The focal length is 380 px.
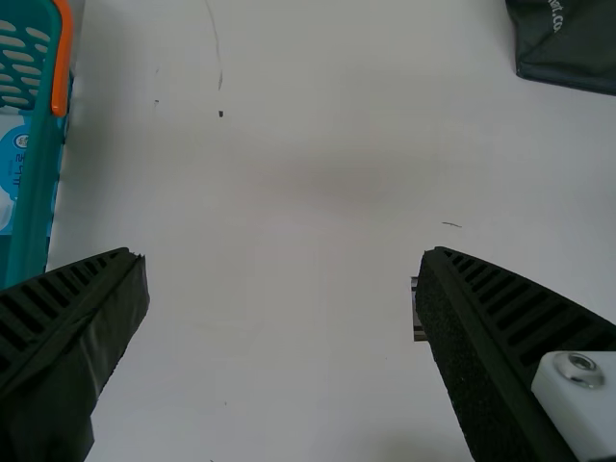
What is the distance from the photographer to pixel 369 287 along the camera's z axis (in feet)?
1.160

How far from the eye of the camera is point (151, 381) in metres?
0.293

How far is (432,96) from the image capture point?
0.423 meters

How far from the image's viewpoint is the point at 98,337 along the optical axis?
0.277 feet

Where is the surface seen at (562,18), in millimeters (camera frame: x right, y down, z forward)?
(291, -236, 425)

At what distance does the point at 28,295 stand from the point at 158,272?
236 mm

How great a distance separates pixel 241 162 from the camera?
352 mm

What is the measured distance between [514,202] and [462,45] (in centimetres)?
20.0

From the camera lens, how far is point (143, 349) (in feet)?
0.973

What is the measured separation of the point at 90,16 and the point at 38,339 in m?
0.384

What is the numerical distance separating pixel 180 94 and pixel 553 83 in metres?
0.439

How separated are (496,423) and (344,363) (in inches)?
10.97

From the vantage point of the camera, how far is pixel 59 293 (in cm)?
8.9

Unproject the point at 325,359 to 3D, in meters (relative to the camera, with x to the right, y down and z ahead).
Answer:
(0.016, 0.118, 0.329)

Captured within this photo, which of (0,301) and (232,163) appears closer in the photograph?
(0,301)

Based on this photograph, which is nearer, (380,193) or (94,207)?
(94,207)

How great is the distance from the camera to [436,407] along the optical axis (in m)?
0.342

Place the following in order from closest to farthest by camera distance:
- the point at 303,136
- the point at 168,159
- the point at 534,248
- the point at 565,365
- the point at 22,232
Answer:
the point at 565,365, the point at 22,232, the point at 168,159, the point at 303,136, the point at 534,248

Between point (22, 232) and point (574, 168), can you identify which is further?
point (574, 168)

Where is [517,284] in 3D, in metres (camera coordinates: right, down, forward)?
(0.052, 0.015, 0.092)

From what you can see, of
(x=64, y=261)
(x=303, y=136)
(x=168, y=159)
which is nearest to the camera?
(x=64, y=261)

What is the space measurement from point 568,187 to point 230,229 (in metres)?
0.391

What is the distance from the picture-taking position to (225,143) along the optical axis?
353mm
